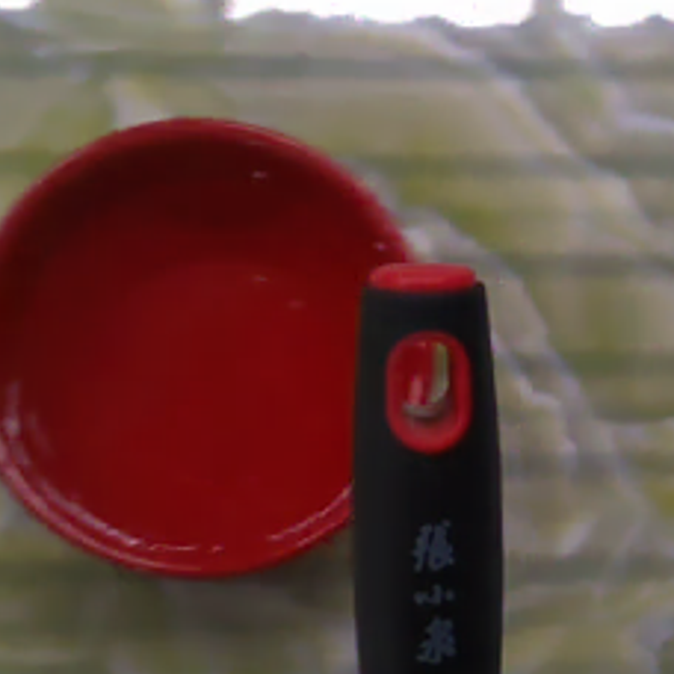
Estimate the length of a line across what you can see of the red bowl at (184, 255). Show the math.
Real size ≈ 16.1 cm
Edges: (122, 562), (225, 122)
Size in the image = sqrt((225 - 122)^2 + (562 - 122)^2) = 452 px
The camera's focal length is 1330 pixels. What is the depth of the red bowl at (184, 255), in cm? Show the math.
Depth = focal length * real size / size in the image = 1330 * 16.1 / 452 = 47.4 cm
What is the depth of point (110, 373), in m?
0.511
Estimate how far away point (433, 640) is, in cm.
14.5
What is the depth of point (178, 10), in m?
0.550
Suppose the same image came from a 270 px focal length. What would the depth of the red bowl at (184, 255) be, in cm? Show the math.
Depth = focal length * real size / size in the image = 270 * 16.1 / 452 = 9.6 cm
